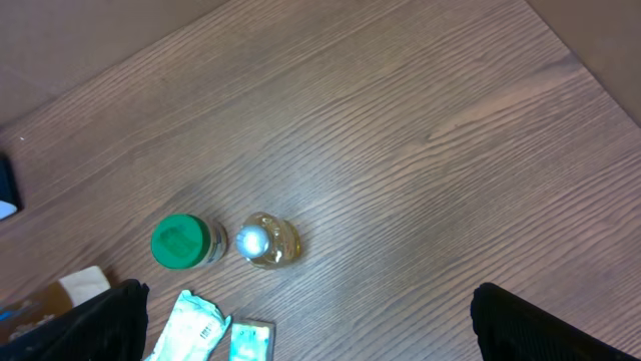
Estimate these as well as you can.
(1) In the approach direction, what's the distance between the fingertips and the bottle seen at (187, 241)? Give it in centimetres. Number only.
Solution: 24.7
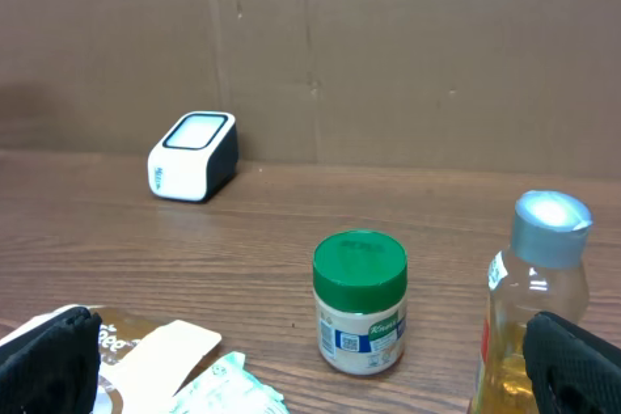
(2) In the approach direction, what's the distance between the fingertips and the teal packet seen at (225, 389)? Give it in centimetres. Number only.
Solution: 11.7
